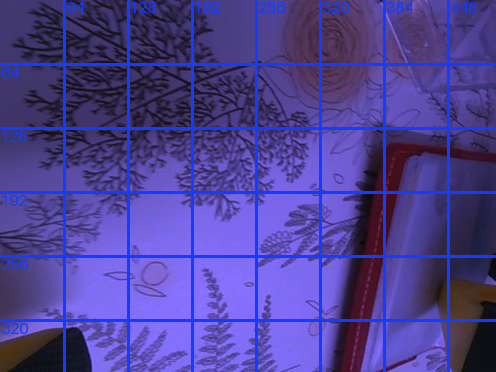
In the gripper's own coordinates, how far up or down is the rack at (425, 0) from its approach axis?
up 0.065m
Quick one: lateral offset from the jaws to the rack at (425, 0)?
right 0.052m
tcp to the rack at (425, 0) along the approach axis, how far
0.110m
